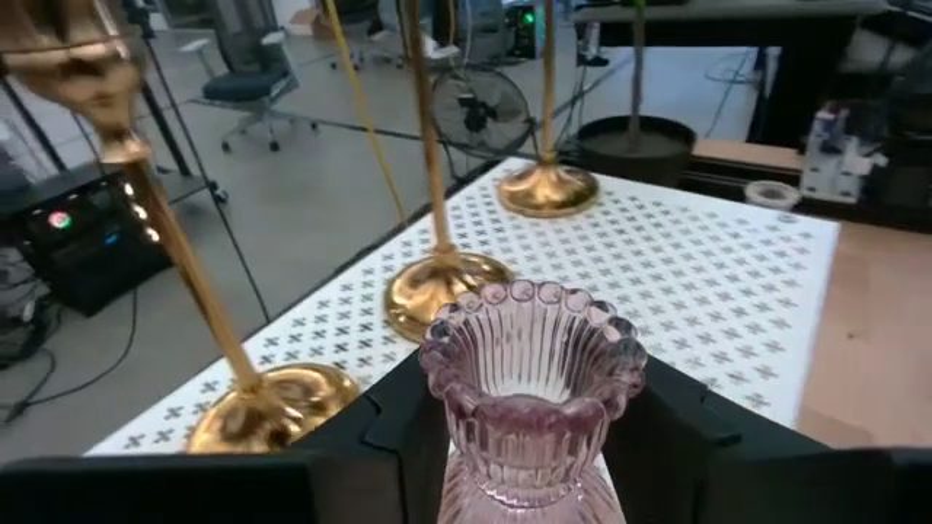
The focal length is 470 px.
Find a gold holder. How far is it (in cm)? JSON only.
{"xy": [69, 48], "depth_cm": 9.1}
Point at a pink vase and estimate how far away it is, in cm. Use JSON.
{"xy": [535, 358], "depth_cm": 10.0}
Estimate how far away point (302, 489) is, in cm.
3.6
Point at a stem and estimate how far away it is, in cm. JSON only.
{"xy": [638, 24], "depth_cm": 43.3}
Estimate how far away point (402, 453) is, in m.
0.061
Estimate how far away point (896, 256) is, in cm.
43.8
